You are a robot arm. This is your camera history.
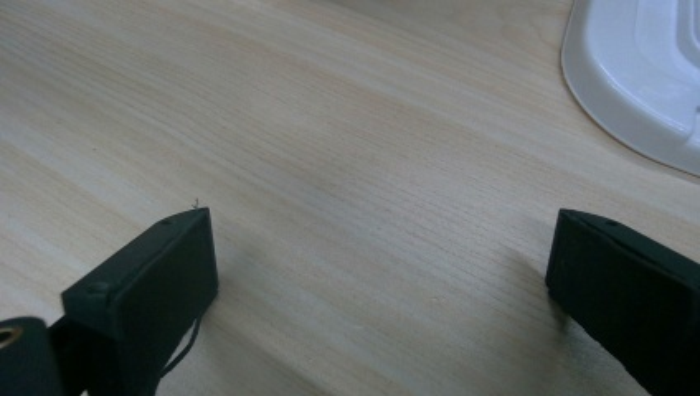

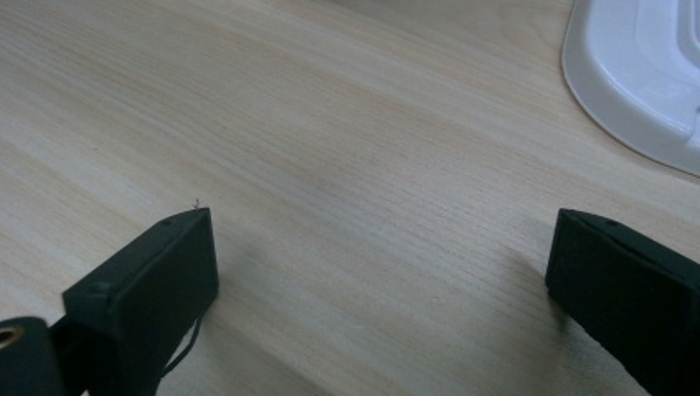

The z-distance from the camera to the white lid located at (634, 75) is twelve centimetres.
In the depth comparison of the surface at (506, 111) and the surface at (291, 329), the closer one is the surface at (291, 329).
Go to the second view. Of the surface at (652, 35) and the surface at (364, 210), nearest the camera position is the surface at (364, 210).
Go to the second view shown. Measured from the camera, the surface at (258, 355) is nine centimetres away.
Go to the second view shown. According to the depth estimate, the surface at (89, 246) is ten centimetres from the camera.
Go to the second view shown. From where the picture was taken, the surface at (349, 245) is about ten centimetres away.
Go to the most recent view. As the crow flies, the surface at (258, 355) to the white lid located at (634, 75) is fourteen centimetres.
